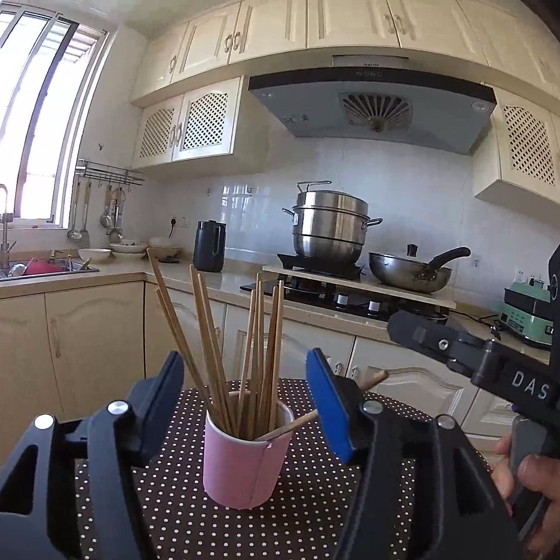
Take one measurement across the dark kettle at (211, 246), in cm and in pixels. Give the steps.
Real size: about 14.0 cm
Endpoints: (194, 244), (225, 248)
Apparent size = sqrt((225 - 194)^2 + (248 - 244)^2) = 31 px
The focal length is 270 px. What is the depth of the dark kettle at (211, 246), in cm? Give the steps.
Depth = focal length * real size / apparent size = 270 * 14.0 / 31 = 121.9 cm
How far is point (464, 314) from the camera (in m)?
0.84
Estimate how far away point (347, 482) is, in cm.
24.2
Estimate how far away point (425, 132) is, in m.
0.78
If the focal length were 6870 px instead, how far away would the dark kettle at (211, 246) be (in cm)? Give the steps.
Depth = focal length * real size / apparent size = 6870 * 14.0 / 31 = 3102.6 cm
